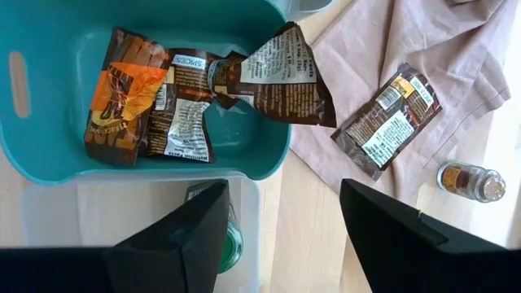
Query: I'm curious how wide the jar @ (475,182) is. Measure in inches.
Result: 1.5
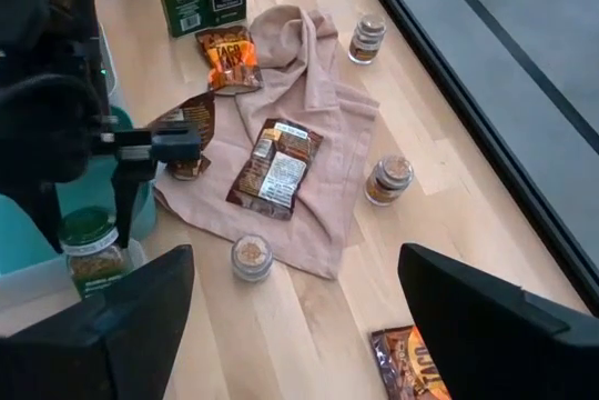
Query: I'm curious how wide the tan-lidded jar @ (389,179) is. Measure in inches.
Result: 1.5
